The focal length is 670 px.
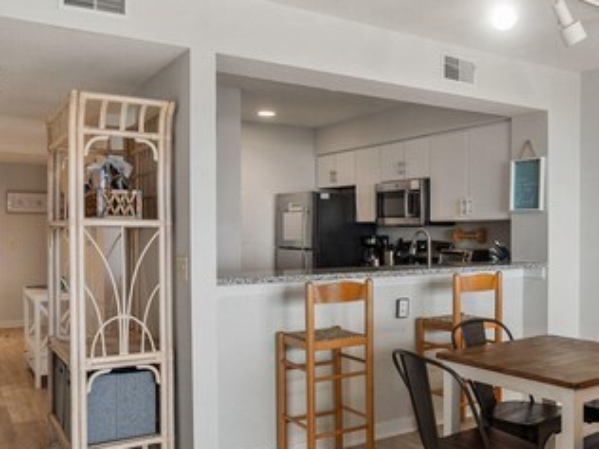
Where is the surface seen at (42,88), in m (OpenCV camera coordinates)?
(-1.51, -0.81, 4.46)

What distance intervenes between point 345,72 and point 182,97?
898mm

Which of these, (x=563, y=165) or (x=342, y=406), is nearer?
(x=342, y=406)

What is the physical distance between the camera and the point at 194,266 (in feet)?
11.0

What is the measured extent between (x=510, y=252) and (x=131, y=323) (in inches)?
107

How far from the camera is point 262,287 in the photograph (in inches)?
148

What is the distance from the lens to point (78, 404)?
3273 millimetres

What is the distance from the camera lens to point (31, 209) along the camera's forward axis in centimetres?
968

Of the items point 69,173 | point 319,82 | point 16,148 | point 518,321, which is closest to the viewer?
point 69,173

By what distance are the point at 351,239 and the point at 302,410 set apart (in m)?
2.89

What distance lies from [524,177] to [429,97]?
0.99m

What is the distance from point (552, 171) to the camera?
455cm

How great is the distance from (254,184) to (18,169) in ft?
13.9

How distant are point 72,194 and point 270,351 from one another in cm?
129

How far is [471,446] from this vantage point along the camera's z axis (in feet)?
8.14

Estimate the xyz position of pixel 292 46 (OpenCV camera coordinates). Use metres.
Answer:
(-0.02, -0.91, 3.59)

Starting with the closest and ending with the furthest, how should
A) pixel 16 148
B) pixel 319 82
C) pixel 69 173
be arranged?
1. pixel 69 173
2. pixel 319 82
3. pixel 16 148

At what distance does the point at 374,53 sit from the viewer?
12.6 feet

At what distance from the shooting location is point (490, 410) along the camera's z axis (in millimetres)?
2928

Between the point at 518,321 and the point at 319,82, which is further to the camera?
the point at 518,321

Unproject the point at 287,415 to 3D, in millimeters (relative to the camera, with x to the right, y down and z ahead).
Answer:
(-63, 1065, 3744)

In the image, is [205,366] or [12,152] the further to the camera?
[12,152]

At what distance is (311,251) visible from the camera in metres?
6.27
